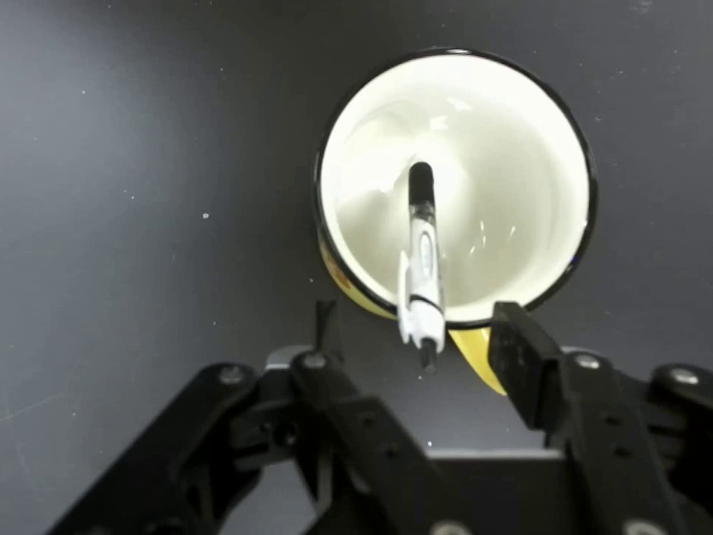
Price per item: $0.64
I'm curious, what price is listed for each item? $0.64
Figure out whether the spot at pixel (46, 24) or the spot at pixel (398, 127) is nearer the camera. The spot at pixel (398, 127)
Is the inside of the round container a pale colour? Yes, it's pale.
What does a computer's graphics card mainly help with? It mainly helps produce the images shown on the screen.
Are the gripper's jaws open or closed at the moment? The gripper is open, with its two jaws spread apart.
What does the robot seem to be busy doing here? It seems to be putting a pen into a mug or taking it out.
